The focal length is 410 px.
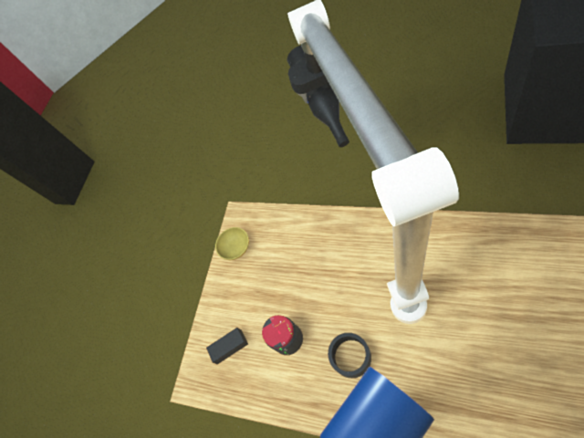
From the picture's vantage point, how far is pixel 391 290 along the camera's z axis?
0.845 m

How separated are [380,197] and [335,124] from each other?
25.24 inches

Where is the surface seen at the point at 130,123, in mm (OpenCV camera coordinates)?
(-1014, -597, 2554)

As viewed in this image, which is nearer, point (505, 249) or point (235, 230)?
point (505, 249)

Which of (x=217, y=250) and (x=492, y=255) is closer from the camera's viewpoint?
(x=492, y=255)

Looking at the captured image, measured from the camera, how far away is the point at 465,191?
68.75 inches

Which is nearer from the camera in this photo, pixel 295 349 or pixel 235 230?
pixel 295 349

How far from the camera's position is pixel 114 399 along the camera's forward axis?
174.1cm

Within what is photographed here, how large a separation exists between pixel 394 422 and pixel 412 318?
661 millimetres

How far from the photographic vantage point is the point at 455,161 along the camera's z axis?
182.3 centimetres

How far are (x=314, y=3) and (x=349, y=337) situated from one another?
714 millimetres

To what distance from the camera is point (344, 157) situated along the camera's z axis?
6.551 feet

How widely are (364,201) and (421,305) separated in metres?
0.965

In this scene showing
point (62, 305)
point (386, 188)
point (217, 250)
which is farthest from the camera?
point (62, 305)

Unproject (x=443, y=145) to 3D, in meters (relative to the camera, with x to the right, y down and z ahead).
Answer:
(0.696, -0.338, 1.879)

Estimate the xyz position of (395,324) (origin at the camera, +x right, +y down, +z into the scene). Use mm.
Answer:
(244, 249, 962)

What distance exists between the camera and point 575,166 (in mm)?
1668

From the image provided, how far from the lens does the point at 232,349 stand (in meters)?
1.007

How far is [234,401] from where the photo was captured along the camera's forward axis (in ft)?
3.213

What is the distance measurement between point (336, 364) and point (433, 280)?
12.12 inches

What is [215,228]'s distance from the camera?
200.8 centimetres

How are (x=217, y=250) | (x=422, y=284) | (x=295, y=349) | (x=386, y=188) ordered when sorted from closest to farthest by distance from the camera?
1. (x=386, y=188)
2. (x=422, y=284)
3. (x=295, y=349)
4. (x=217, y=250)

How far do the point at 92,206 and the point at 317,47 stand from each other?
200.7 cm
